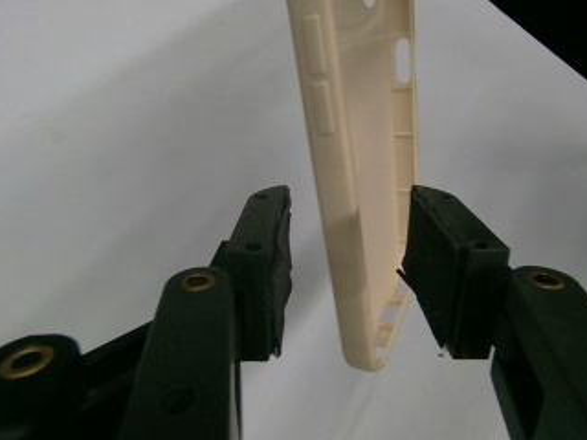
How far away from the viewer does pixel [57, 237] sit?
Roughly 0.207 metres from the viewpoint.

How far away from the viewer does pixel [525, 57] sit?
Roughly 0.402 metres from the viewpoint.

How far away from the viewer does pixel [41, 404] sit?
Roughly 0.054 metres from the viewpoint.

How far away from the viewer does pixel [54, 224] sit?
Roughly 0.209 metres from the viewpoint.

